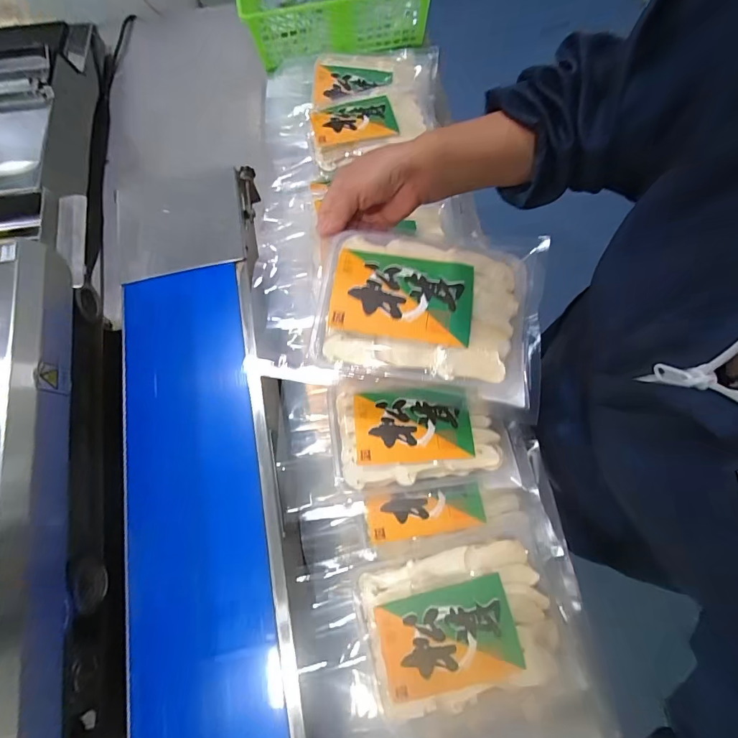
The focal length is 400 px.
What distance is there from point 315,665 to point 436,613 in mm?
115

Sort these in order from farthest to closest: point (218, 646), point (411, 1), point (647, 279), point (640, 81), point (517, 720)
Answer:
point (411, 1) → point (218, 646) → point (517, 720) → point (640, 81) → point (647, 279)

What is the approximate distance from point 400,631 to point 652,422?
10.59 inches

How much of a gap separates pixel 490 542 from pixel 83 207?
58.4 cm

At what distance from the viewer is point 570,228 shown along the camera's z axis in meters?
0.503

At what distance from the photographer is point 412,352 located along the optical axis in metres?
0.343

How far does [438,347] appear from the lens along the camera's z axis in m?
0.340

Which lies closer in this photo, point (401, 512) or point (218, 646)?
point (401, 512)

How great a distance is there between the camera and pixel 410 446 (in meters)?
0.406

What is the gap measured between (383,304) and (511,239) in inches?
10.72

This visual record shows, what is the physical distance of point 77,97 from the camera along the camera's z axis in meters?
0.720

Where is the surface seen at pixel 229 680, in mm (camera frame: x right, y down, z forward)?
(-157, 351, 455)

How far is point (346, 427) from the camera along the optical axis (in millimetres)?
432

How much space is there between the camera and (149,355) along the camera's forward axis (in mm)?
523

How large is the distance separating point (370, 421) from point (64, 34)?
924 millimetres

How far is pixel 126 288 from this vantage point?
48.5 centimetres

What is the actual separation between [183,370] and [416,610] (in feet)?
1.351

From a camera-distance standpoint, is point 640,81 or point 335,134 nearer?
point 640,81

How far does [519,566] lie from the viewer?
1.252 ft

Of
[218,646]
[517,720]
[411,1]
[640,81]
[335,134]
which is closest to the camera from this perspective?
[640,81]

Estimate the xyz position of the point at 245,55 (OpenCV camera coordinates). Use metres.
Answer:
(-0.276, -0.702, 0.904)

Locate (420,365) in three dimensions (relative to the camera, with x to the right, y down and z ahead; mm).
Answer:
(44, -3, 344)

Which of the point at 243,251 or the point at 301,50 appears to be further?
the point at 301,50
